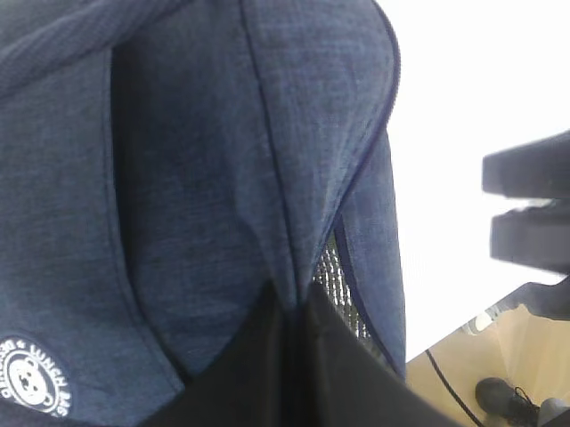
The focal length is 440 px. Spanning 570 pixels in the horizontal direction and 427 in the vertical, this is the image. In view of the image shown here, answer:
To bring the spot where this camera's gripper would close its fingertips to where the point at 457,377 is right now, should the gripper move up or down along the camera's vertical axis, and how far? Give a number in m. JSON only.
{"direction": "down", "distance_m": 0.580}

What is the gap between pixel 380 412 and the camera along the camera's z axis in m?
0.064

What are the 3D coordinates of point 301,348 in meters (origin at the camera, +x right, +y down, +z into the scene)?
(0.003, 0.031, 0.092)

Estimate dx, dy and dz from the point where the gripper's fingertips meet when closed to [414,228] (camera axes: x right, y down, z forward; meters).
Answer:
(0.119, -0.008, 0.292)

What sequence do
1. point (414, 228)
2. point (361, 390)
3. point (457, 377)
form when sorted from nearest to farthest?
point (361, 390)
point (414, 228)
point (457, 377)

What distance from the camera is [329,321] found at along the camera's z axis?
9.4cm

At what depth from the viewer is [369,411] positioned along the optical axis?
0.064 m

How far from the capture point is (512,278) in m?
0.468

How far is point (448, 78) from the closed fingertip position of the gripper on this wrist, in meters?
0.380

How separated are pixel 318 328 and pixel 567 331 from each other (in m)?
2.126

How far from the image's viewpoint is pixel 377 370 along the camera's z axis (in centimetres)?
7.7

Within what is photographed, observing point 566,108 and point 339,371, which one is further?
point 566,108

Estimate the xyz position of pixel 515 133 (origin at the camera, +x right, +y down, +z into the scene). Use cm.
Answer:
(24.7, -7.0, 47.4)

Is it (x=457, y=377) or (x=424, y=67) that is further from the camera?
(x=457, y=377)

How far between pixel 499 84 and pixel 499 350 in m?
1.447

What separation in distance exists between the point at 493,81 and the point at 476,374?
140.1 cm

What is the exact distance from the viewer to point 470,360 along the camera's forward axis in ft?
5.085

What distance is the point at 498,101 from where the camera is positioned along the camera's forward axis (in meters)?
0.463

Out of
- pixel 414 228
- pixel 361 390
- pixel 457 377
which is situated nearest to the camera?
pixel 361 390

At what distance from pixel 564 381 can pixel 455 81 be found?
185.3cm

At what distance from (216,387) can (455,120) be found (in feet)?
1.378

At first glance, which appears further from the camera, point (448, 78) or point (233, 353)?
point (448, 78)

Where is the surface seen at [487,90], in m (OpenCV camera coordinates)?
(0.209, -0.112, 0.456)

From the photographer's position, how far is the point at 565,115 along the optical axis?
1.681 ft

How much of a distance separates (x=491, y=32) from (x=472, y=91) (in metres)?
0.069

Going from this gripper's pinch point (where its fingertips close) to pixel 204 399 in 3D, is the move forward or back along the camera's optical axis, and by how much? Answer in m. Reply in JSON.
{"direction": "back", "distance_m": 0.053}

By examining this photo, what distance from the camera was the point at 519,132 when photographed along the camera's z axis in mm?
477
